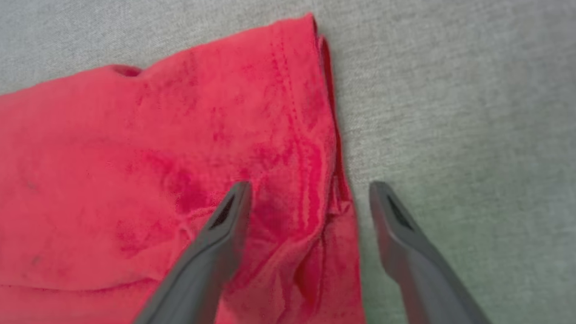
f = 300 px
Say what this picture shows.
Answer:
A crumpled red cloth lies on a grey surface, with two dark gripper fingers reaching in around its edge.
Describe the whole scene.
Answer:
A soft red cloth with folds and wrinkles covers much of the left side of the view, resting on a plain grey surface. Two blurry dark gripper fingers reach up from the bottom, one over the cloth and the other just to the right of its edge.
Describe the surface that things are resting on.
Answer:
It is a plain grey surface with a fine, fabric-like texture.
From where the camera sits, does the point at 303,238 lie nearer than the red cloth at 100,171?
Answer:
yes
